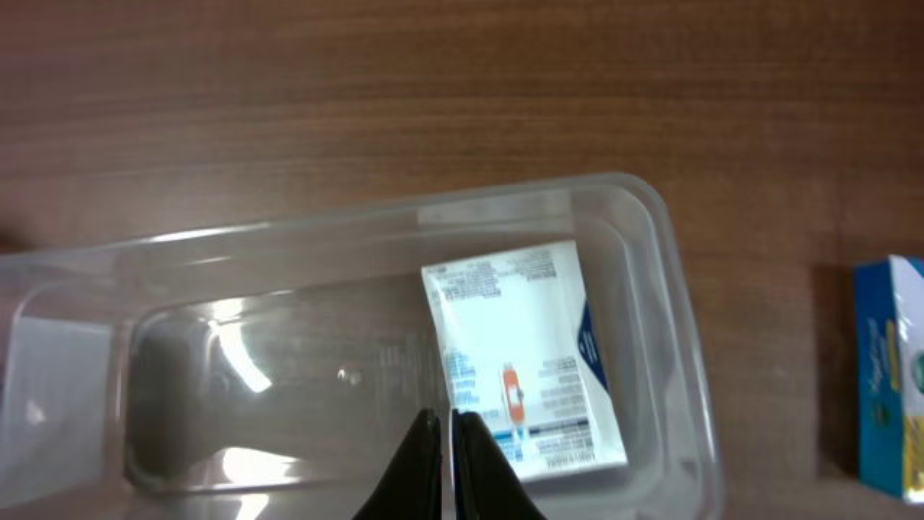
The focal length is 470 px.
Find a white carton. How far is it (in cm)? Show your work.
Pixel: (508, 296)
Edges: (496, 254), (549, 476)
Apparent size = √((549 - 496)² + (476 - 254)²) = 228 px
Actual size ≈ 10.5 cm
Depth = focal length × actual size / apparent size = 470 × 10.5 / 228 = 21.6 cm
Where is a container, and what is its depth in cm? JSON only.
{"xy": [220, 353], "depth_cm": 28.5}
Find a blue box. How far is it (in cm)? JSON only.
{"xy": [887, 280], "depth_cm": 22.5}
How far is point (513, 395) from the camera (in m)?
0.218
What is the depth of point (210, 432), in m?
0.275
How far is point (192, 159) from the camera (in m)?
0.320
